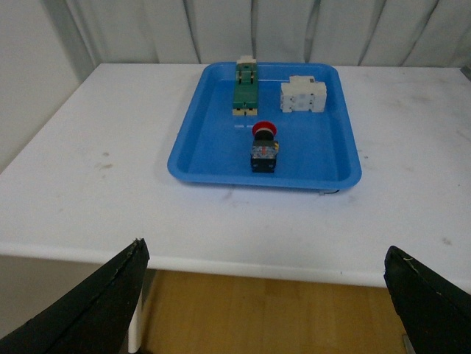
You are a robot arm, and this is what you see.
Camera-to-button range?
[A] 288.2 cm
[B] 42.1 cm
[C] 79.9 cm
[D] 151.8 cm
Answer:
[B] 42.1 cm
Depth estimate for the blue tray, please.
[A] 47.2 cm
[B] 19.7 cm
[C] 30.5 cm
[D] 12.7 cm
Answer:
[A] 47.2 cm
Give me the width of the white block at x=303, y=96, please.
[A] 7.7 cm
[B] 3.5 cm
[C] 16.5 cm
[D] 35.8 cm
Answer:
[A] 7.7 cm
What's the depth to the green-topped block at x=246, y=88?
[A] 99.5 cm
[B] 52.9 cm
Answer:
[B] 52.9 cm
